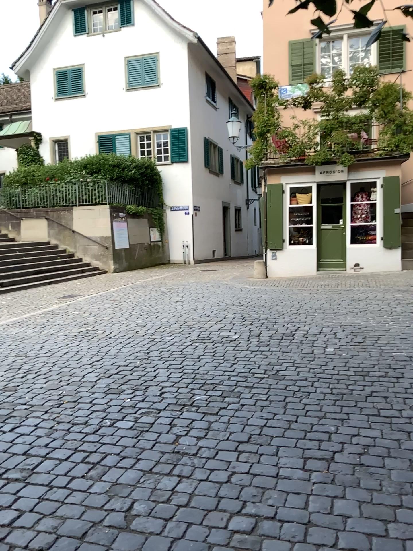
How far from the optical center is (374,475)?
261cm

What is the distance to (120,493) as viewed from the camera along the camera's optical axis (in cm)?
257

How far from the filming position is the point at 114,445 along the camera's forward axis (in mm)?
3131

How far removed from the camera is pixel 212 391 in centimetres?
402

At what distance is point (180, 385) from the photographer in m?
4.22

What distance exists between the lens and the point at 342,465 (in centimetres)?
274

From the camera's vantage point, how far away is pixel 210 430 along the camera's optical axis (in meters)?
3.29

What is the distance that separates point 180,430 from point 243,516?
1.07 metres

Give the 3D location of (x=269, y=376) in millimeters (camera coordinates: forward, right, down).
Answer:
(4332, 583, 974)

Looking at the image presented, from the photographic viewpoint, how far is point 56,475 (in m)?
2.79

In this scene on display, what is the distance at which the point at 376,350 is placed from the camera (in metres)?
4.91

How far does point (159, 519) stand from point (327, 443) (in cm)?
124

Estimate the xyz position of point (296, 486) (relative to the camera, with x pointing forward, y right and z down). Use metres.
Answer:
(2.55, 0.50, 1.18)

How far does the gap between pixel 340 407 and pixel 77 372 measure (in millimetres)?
2625

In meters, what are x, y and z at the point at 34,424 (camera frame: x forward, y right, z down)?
(3.56, -1.35, 1.17)
